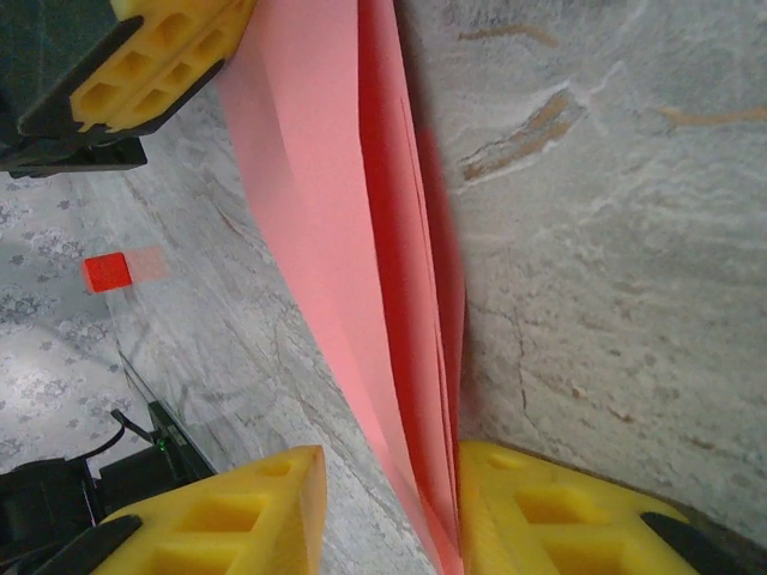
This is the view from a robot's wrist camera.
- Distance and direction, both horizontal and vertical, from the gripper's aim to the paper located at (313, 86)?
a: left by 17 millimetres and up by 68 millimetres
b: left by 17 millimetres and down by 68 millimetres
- a
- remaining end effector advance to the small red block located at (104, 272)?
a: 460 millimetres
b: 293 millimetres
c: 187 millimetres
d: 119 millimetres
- b
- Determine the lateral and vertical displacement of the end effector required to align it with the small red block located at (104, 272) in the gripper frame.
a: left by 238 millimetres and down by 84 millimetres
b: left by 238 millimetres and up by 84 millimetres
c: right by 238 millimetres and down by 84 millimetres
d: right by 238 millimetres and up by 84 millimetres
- a
